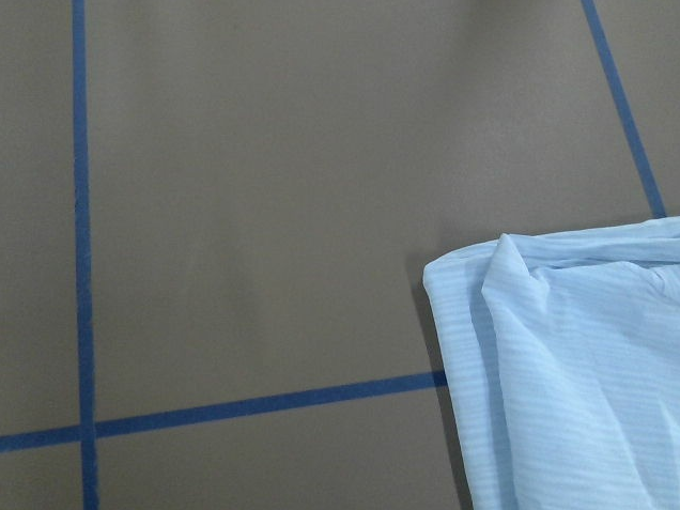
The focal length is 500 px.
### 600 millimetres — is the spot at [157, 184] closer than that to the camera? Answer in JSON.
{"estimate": true}

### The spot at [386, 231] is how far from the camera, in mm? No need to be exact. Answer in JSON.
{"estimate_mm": 342}

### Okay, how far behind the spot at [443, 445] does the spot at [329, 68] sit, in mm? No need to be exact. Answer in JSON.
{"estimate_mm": 66}

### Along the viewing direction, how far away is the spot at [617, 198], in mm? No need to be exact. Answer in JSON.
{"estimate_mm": 349}

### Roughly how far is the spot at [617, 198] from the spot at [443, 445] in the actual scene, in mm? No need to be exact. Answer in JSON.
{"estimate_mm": 209}

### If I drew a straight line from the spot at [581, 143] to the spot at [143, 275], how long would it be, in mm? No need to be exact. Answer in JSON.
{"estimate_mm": 320}

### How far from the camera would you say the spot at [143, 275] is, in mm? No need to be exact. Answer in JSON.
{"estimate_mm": 332}

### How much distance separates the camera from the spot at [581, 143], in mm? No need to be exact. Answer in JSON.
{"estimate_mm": 359}

